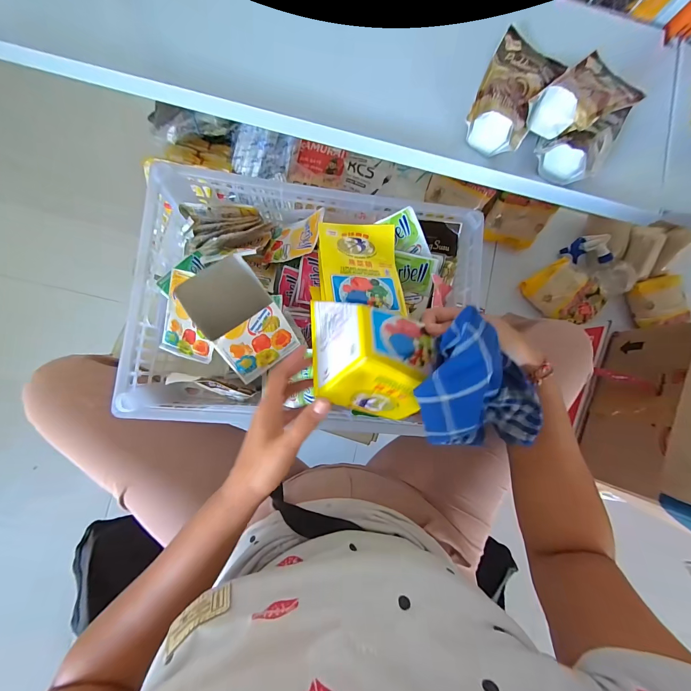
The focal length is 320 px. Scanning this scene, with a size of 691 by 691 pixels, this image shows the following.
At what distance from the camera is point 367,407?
32.6 cm

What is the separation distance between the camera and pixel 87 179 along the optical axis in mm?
1309

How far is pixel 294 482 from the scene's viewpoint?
427 millimetres

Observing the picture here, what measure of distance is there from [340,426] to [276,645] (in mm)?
372

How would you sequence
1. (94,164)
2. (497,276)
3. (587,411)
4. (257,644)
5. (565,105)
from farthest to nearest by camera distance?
(94,164) > (497,276) > (587,411) > (565,105) > (257,644)

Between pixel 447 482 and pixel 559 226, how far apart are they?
75.8 centimetres

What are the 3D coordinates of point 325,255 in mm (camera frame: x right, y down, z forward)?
(-24, -109, 382)

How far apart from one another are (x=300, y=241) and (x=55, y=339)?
5.224 feet

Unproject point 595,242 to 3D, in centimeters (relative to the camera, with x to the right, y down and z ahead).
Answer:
(64.0, -26.3, 80.8)

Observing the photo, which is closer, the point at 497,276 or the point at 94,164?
the point at 497,276

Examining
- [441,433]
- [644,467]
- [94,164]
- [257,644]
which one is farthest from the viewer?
[94,164]

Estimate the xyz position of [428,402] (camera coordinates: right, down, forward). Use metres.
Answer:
(0.074, 0.050, 0.280)

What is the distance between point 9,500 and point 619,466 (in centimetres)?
214.0

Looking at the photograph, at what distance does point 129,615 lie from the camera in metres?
0.27

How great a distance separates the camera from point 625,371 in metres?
0.60

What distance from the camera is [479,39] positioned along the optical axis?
542 mm

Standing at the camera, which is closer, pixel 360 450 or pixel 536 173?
pixel 536 173

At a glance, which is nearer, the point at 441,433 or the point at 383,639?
the point at 383,639

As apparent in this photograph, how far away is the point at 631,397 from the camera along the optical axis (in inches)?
22.42

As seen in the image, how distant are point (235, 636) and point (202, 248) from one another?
1.374ft

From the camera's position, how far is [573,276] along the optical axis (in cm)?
80.8

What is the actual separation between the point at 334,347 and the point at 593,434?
1.967ft

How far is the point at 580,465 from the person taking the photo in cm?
31.9
